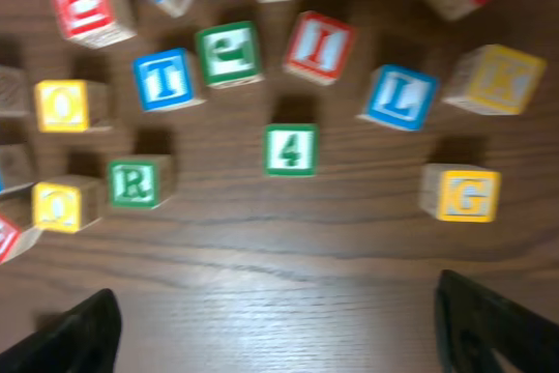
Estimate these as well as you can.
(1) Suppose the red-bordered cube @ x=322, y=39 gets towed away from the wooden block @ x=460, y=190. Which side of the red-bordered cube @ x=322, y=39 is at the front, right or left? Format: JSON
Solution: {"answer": "left"}
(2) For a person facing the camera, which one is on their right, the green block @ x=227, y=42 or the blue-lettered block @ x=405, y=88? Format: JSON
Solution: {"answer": "the green block"}
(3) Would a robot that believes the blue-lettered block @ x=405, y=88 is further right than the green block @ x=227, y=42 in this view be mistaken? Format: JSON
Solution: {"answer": "no"}
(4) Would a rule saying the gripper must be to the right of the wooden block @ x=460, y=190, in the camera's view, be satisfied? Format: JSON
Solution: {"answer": "no"}
